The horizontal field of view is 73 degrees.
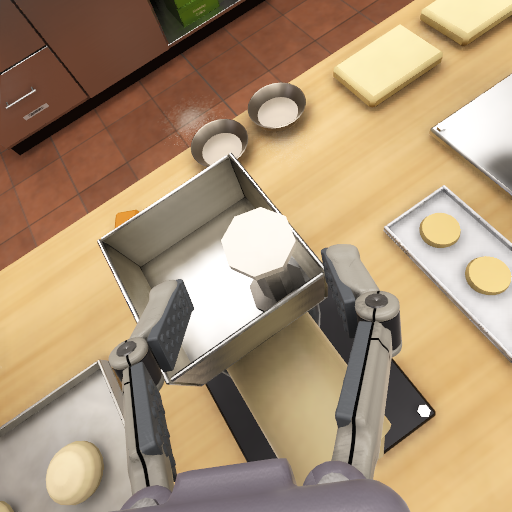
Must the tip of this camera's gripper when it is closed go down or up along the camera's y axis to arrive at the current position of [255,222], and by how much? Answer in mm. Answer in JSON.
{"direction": "up", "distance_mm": 32}

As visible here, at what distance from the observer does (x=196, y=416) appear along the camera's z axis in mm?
416

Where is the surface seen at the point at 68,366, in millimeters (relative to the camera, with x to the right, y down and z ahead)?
(-256, 151, 471)

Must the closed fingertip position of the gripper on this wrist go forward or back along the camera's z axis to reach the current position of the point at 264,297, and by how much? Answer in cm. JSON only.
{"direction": "forward", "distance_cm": 10.9}

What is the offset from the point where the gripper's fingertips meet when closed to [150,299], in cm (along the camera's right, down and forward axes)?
(-3.9, 0.1, 0.2)

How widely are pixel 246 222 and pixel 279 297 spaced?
7.4 centimetres

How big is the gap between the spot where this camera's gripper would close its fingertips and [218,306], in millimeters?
132

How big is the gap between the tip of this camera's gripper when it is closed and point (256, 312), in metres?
0.123

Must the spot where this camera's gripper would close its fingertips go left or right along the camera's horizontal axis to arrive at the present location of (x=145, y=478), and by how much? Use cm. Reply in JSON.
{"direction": "left", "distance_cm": 2.3}

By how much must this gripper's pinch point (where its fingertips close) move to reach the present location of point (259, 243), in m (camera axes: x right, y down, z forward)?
(0.002, -0.021, 0.040)

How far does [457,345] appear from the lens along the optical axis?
1.289 feet

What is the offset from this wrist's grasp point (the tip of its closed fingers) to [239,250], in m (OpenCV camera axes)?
(-0.007, -0.018, 0.040)

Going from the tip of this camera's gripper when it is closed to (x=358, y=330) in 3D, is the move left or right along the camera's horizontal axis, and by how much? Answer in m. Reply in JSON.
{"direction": "right", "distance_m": 0.027}

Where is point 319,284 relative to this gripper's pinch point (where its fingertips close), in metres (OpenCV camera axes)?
(0.038, 0.002, 0.075)

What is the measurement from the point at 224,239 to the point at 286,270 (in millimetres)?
49

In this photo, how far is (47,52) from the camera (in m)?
1.610

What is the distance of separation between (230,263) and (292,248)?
0.031m

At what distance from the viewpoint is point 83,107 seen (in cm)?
195.4

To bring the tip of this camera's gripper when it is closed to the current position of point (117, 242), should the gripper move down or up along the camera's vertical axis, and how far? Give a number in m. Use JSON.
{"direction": "up", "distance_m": 0.025}

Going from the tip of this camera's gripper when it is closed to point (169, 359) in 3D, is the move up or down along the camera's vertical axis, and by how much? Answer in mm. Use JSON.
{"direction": "down", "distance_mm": 19}
